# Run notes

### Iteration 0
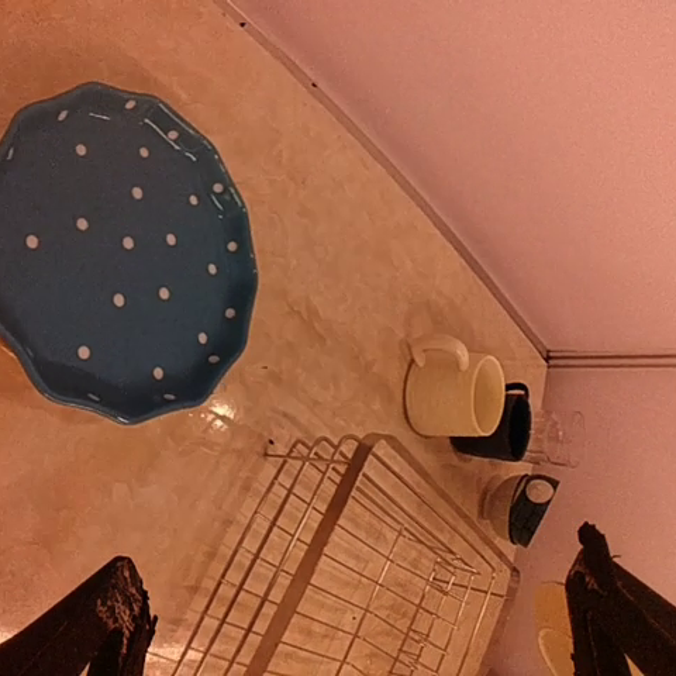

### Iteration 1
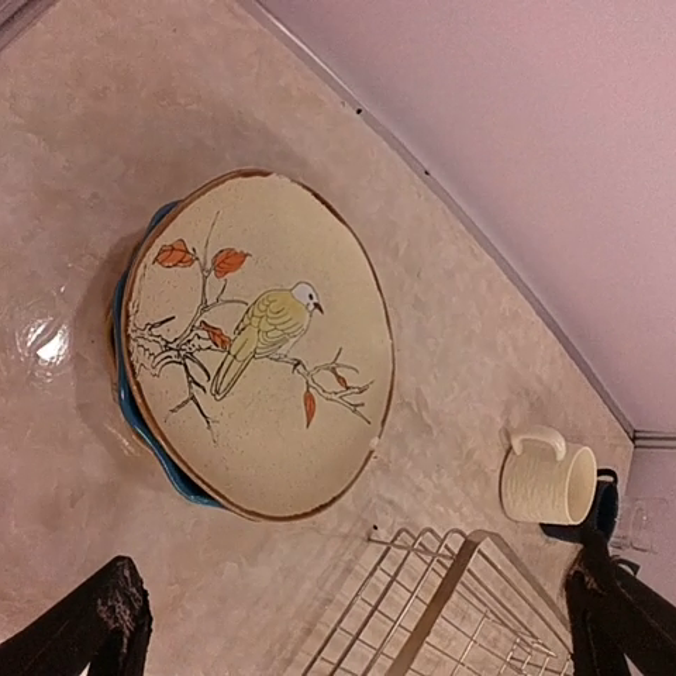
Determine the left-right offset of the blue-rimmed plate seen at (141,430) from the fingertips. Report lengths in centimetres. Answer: left 9.5 cm
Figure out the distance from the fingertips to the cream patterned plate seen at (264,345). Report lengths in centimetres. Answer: 19.8 cm
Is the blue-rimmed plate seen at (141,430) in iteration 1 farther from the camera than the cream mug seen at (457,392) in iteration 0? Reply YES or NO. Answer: NO
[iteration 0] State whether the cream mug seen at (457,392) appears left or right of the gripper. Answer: right
